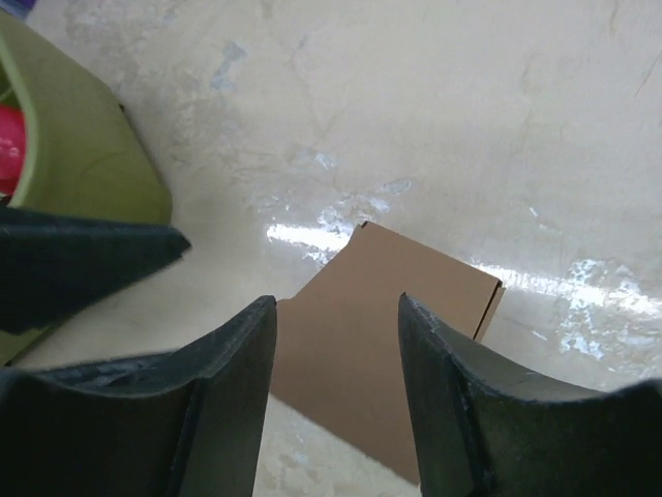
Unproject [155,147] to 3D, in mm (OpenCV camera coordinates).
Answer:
(-208, -122, 458)

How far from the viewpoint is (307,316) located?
0.229 meters

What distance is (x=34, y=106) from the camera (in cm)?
28.2

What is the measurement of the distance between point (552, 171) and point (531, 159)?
0.77 inches

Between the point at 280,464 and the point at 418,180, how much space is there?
28.3cm

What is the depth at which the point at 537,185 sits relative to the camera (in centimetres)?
33.3

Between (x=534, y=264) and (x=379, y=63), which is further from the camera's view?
(x=379, y=63)

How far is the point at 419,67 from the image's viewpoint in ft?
1.239

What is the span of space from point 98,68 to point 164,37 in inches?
3.98

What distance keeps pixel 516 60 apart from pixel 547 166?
100 millimetres

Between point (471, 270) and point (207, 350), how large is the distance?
0.224 m

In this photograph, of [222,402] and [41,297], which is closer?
[222,402]

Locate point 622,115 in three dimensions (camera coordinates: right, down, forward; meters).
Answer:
(0.226, -0.111, 0.321)

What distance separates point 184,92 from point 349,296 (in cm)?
34.7

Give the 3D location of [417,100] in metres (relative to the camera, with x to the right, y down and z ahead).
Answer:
(0.072, -0.142, 0.374)

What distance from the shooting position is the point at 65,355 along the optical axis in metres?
0.455

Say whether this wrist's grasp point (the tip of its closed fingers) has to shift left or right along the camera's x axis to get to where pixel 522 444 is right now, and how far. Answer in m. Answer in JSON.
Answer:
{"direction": "right", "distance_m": 0.026}

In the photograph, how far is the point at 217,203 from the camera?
1.388ft

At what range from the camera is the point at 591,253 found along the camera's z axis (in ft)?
1.032

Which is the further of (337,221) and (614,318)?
(337,221)

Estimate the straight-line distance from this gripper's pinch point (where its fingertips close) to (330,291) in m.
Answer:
0.099

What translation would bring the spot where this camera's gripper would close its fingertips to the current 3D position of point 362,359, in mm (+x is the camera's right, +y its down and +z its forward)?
(13, 36, 59)

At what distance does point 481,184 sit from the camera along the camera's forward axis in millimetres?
346

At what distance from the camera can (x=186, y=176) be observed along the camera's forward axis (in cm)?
44.0

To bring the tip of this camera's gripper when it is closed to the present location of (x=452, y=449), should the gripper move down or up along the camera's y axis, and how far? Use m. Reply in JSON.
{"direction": "down", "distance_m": 0.019}

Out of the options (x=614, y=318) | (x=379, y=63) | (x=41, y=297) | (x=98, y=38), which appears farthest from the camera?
(x=98, y=38)

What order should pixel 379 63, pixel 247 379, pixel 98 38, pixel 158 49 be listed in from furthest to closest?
pixel 98 38 → pixel 158 49 → pixel 379 63 → pixel 247 379
